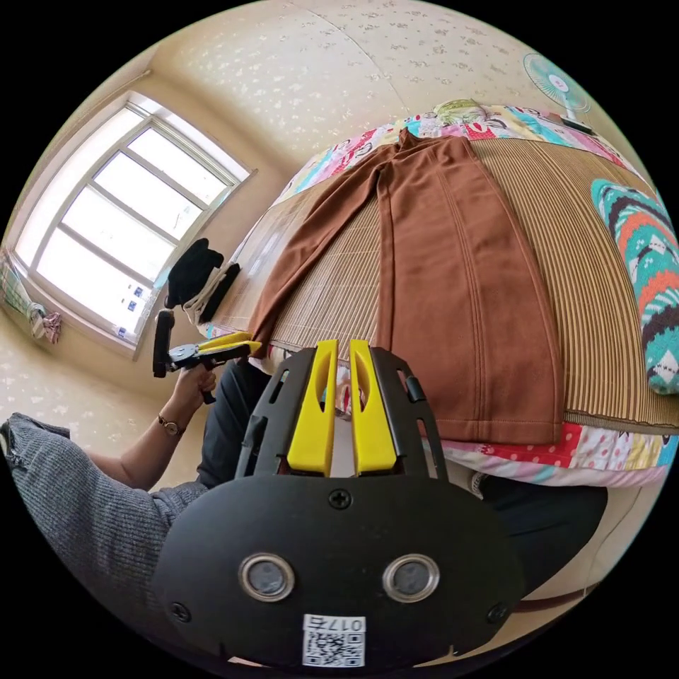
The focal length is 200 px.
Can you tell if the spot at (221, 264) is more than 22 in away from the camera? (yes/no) Yes
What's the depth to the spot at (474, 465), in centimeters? Around 18.9 cm
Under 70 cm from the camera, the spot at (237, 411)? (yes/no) Yes
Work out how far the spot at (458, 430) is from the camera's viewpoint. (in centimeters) Around 18.2 cm
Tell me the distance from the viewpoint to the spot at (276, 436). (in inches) Around 2.6 in
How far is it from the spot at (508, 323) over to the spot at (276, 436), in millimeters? Around 259 mm
